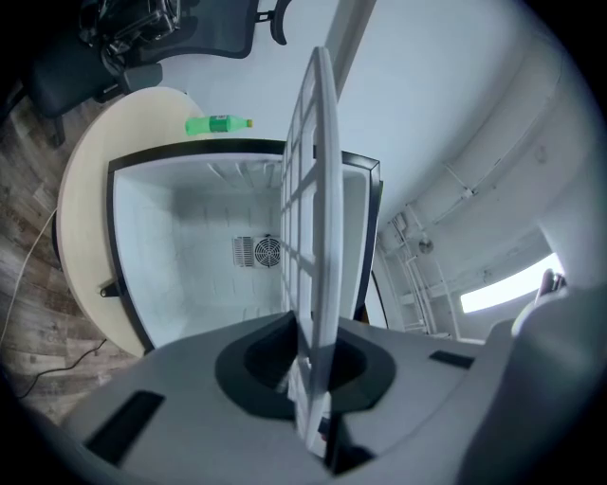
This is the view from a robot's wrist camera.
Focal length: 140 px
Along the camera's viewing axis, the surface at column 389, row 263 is 232 cm out.
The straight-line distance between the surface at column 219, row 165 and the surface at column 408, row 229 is 241 cm.
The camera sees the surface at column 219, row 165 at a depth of 17 cm.
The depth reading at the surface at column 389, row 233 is 225 cm.
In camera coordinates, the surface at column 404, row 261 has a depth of 197 cm.
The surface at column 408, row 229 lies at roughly 187 cm from the camera.
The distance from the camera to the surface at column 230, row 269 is 38 cm.
